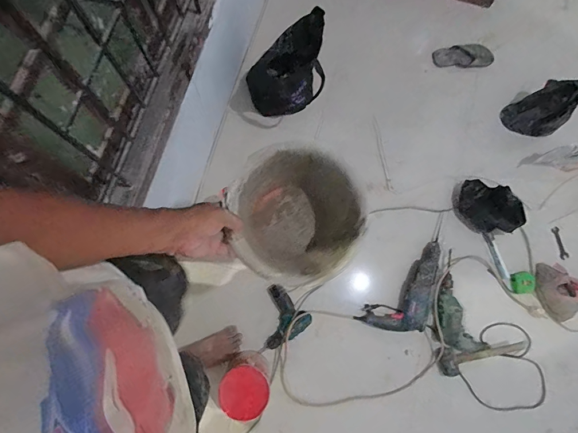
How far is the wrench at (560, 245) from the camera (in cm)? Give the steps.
Edge pixels: (553, 227), (565, 259)
Physical size across the view ~ 13.7 cm
Size in pixels = sqrt((565 - 553)**2 + (259 - 227)**2) = 34 px
Focal length ~ 360 px
Depth = focal length * physical size / size in pixels = 360 * 13.7 / 34 = 145.1 cm
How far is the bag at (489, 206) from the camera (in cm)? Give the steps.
Edge pixels: (453, 206), (523, 206)
Physical size across the view ~ 27.1 cm
Size in pixels = 523 - 453 = 70 px
Depth = focal length * physical size / size in pixels = 360 * 27.1 / 70 = 139.4 cm
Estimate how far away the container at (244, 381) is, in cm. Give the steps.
Edge pixels: (244, 350), (244, 422)
Physical size across the view ~ 23.5 cm
Size in pixels = 422 - 350 = 72 px
Depth = focal length * physical size / size in pixels = 360 * 23.5 / 72 = 117.5 cm
